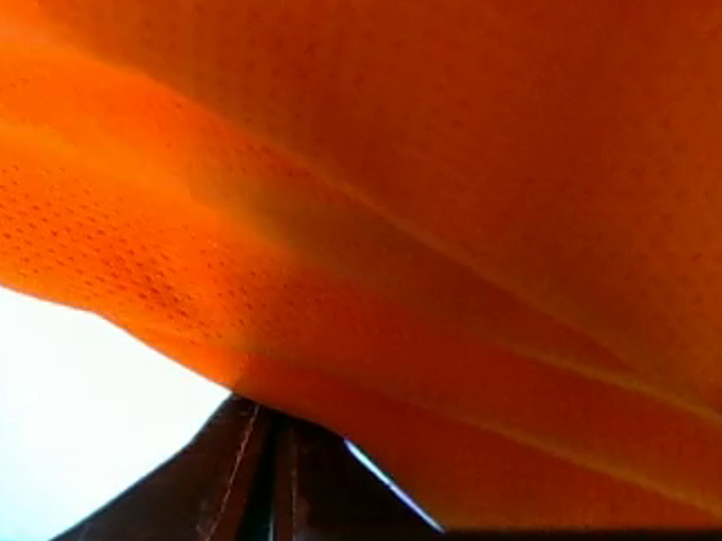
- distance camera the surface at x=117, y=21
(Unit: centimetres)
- 8.8 centimetres.
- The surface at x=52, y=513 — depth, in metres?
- 0.277 metres.
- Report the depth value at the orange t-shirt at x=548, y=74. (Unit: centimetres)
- 8.2 centimetres.
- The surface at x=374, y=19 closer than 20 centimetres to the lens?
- Yes.
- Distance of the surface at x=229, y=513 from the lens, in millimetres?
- 90 millimetres.
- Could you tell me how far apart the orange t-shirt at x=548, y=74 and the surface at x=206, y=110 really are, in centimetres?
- 3.9 centimetres.
